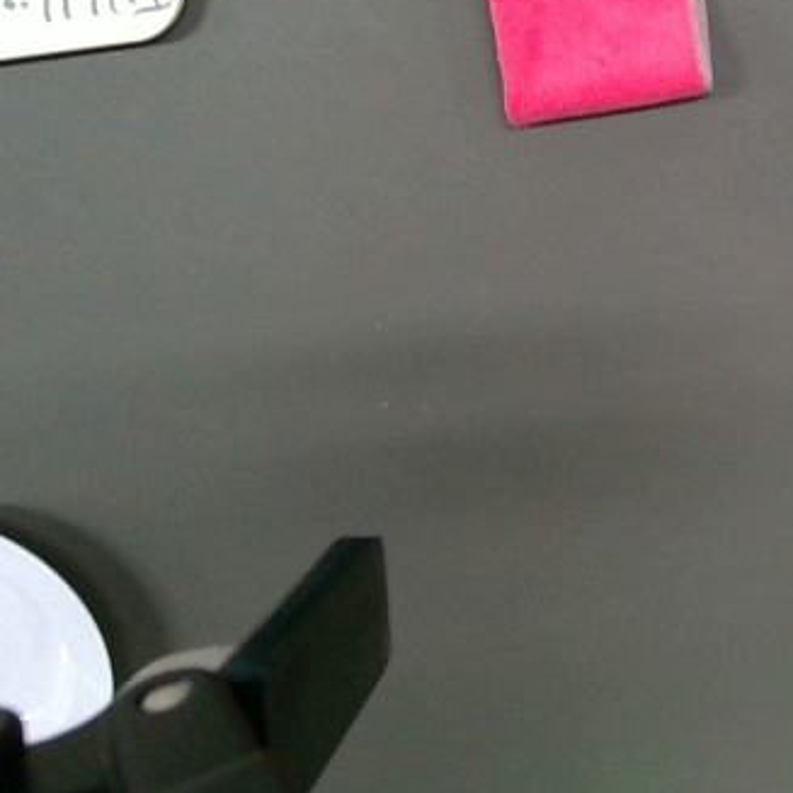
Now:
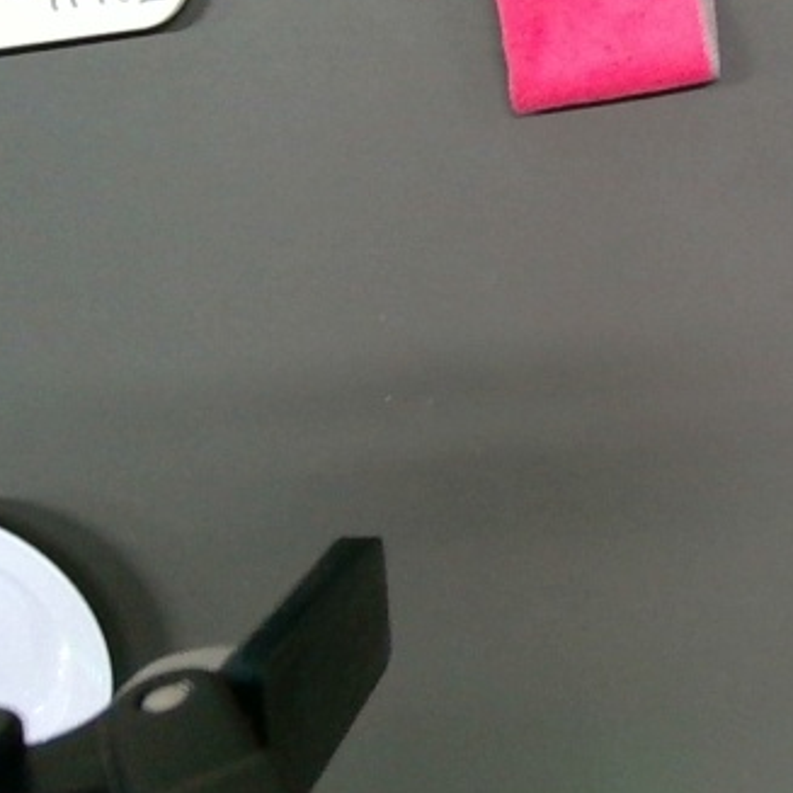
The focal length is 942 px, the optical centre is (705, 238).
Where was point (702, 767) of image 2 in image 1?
[695, 762]
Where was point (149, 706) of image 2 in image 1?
on the gripper
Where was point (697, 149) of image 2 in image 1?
[690, 160]
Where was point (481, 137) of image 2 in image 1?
[476, 148]
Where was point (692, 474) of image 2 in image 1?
[685, 478]
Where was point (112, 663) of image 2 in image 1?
[112, 663]
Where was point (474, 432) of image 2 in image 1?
[470, 439]
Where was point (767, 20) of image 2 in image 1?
[759, 34]
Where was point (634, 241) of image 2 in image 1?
[628, 251]
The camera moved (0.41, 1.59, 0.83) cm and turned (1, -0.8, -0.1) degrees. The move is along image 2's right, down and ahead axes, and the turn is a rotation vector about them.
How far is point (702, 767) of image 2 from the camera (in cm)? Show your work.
Same point in image 1: (695, 762)
Lens distortion: small
With the camera's turn undone = (695, 762) rotated by (-1, 0.8, 0.1) degrees = (707, 784)
Shift in y = 784 − 767 = 17 px
Pixels from centre = 784 − 238 = 546 px
Depth = (focal length × move down − pixels from centre × move ahead) / shift = (942 × 1.59 − 546 × 0.83) / 17 = (1497.78 − 453.18) / 17 = 1044.6 / 17 = 61.4 cm
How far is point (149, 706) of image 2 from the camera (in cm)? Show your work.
Same point in image 1: it moves with the camera, so can't triangulate
Depth by eye ≈ 10.5 cm
